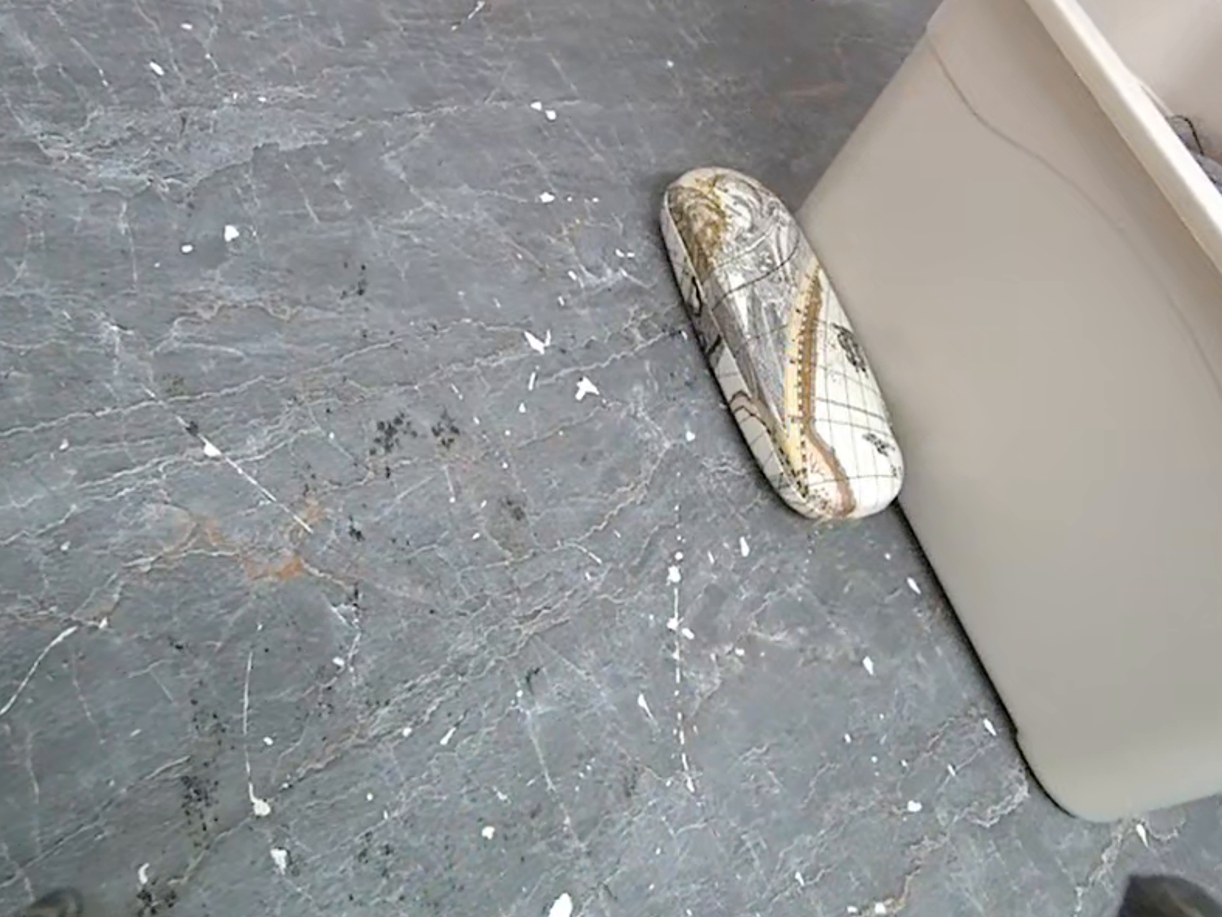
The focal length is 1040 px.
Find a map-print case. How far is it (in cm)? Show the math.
Pixel: (783, 363)
Opposite edges: (695, 169), (860, 517)
Size in pixels = sqrt((860 - 695)^2 + (517 - 169)^2) = 385 px
Real size: about 15.5 cm
Depth = focal length * real size / size in pixels = 1040 * 15.5 / 385 = 41.9 cm
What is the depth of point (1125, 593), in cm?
35.9
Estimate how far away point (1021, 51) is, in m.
0.37
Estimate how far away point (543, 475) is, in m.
0.35
